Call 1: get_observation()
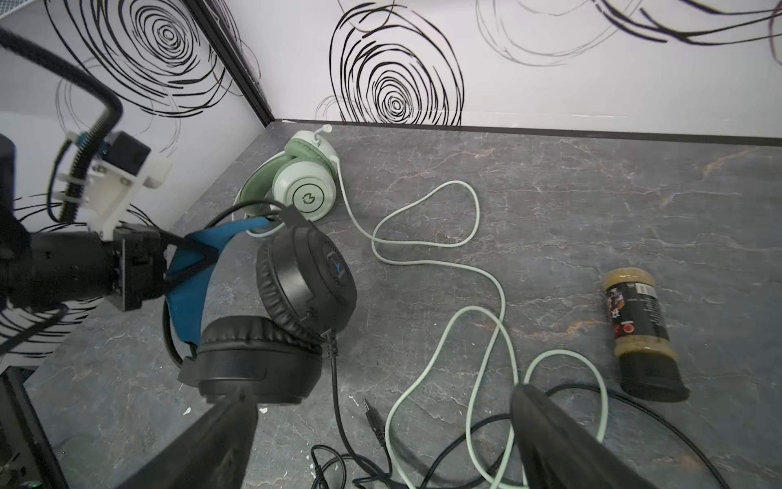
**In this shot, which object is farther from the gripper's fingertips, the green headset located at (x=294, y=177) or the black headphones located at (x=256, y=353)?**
green headset

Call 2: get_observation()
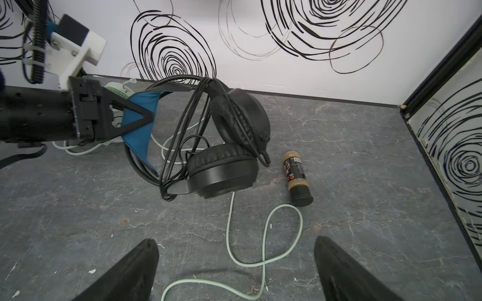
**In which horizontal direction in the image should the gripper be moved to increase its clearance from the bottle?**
left

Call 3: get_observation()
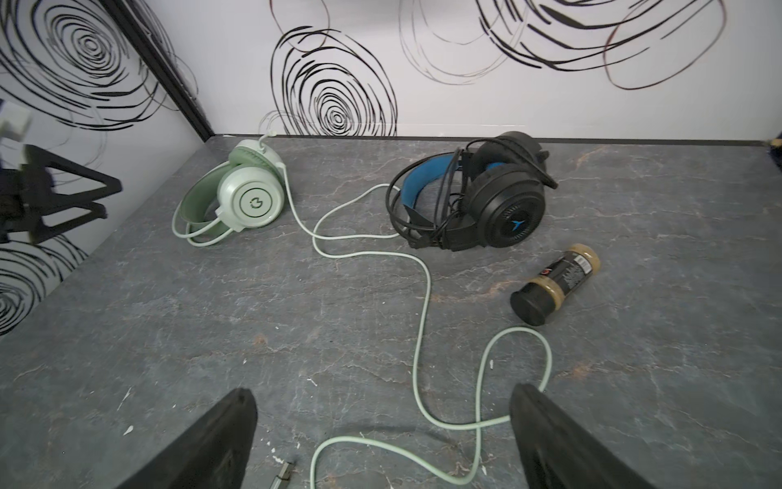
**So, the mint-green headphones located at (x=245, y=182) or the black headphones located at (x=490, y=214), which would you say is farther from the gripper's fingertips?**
mint-green headphones

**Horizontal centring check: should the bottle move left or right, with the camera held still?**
left

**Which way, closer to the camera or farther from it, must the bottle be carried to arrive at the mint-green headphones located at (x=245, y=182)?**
farther

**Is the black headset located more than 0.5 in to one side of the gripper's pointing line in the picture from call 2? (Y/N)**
Y

